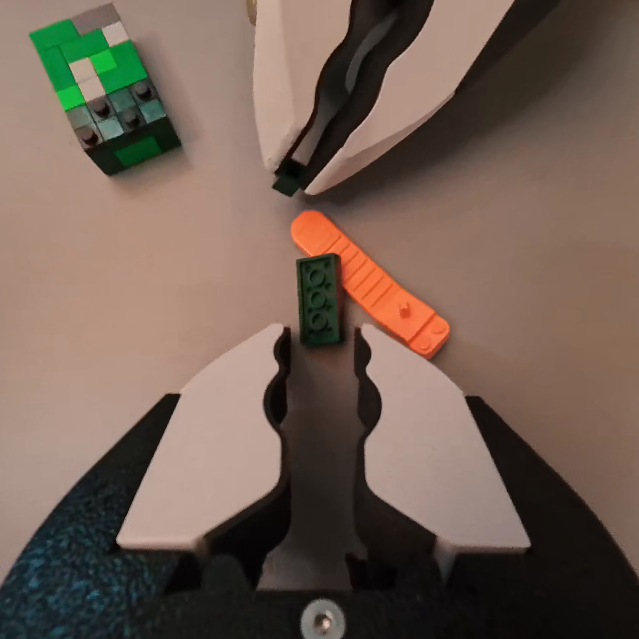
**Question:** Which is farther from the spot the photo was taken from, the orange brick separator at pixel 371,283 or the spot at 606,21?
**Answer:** the spot at 606,21

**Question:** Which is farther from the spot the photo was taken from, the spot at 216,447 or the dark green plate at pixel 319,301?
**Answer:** the dark green plate at pixel 319,301

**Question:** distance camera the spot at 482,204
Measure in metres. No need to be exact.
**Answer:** 0.16 m

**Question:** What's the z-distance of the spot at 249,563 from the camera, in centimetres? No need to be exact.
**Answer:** 7 cm

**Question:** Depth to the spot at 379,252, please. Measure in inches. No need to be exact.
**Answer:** 6 in

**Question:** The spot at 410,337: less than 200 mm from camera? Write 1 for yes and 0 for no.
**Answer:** 1

